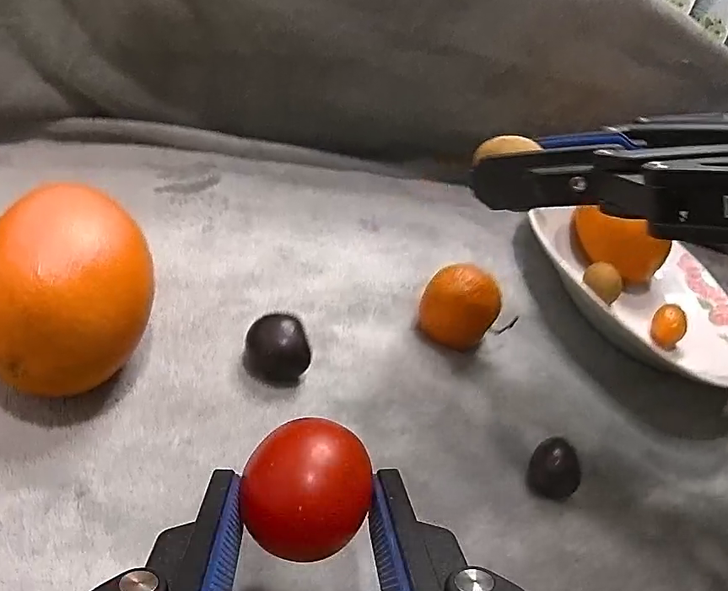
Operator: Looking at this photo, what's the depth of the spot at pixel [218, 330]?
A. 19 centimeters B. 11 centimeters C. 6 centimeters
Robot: A
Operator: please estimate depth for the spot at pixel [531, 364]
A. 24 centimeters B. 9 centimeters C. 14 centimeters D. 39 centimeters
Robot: A
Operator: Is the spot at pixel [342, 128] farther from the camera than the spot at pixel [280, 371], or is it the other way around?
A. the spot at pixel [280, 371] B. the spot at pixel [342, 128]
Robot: B
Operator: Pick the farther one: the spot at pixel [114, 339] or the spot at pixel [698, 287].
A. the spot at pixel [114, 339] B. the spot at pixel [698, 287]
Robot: B
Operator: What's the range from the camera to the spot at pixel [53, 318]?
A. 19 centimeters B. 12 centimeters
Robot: B
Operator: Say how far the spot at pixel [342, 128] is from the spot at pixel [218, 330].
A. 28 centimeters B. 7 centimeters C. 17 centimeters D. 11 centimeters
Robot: C
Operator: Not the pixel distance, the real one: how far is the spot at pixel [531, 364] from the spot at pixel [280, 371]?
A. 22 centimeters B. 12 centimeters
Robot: B
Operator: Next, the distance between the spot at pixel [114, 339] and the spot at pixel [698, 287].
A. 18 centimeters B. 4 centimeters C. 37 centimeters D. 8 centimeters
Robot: C
